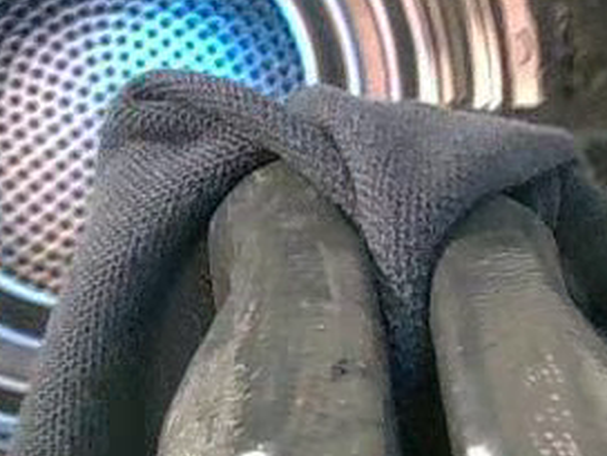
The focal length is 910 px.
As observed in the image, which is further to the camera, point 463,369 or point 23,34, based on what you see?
point 23,34

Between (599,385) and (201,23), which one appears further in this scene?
(201,23)

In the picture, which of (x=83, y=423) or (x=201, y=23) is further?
(x=201, y=23)

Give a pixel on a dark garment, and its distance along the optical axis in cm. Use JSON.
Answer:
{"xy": [309, 137], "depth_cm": 8.6}

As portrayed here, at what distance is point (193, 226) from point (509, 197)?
3.1cm

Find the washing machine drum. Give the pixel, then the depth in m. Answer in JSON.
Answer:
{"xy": [90, 48], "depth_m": 0.678}

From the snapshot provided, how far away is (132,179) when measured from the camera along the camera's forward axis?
9.3 centimetres

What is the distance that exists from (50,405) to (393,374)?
0.034m

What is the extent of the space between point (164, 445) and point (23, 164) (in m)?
0.606

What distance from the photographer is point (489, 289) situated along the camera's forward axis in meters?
0.068

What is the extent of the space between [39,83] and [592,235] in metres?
0.601

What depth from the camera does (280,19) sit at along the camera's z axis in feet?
2.181

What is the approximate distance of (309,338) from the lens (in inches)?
2.56

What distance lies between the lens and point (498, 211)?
8.0 centimetres

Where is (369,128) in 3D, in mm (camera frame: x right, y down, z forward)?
(6, -9, 82)

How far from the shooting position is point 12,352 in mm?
637

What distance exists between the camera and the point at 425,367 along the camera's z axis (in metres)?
0.069

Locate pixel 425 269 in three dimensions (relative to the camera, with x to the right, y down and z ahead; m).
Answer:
(0.009, 0.003, 0.072)

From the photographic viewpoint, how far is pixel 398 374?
0.070m
